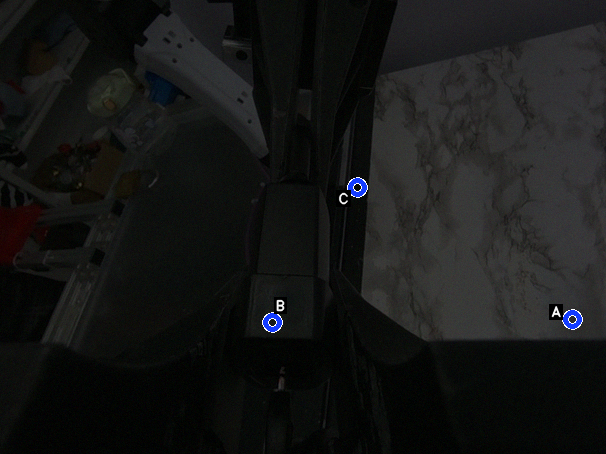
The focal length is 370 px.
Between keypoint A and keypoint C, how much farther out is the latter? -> 0.200 m
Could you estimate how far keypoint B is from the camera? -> 0.092 m
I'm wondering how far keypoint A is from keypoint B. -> 0.420 m
